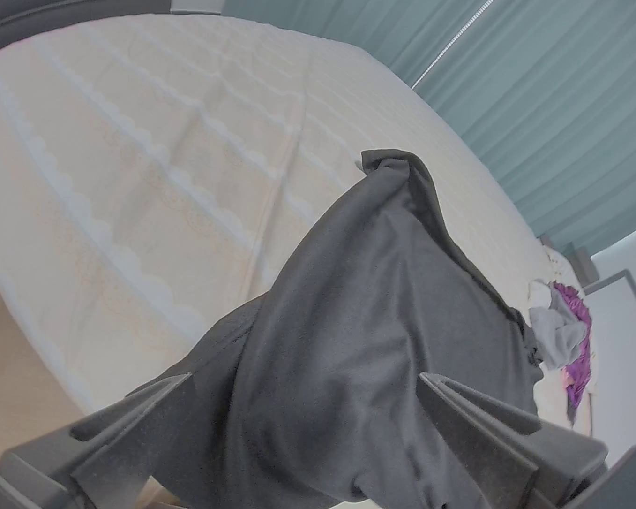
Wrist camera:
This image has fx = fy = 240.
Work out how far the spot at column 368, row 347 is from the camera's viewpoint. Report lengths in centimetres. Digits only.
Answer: 18.0
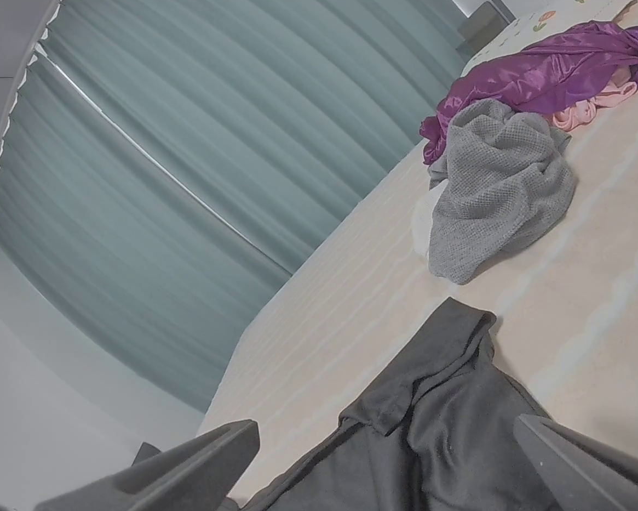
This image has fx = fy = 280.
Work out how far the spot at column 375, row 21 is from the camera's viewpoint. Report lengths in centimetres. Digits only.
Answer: 118.9
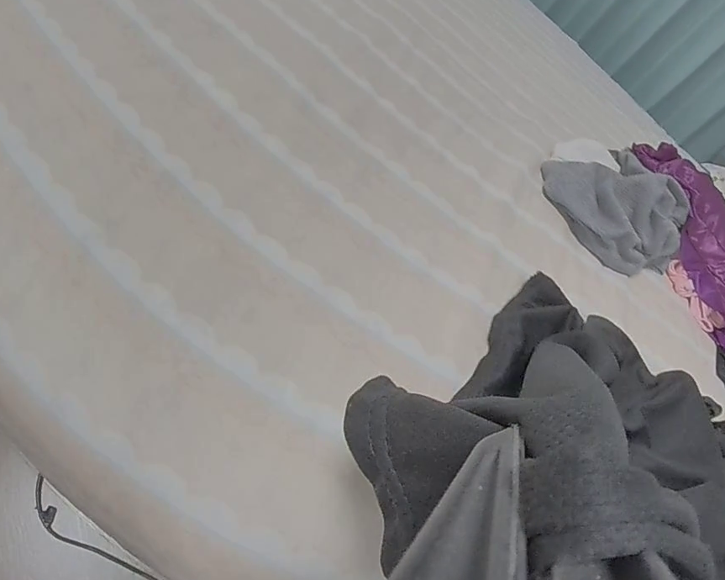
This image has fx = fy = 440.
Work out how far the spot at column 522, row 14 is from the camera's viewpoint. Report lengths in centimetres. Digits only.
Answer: 93.5
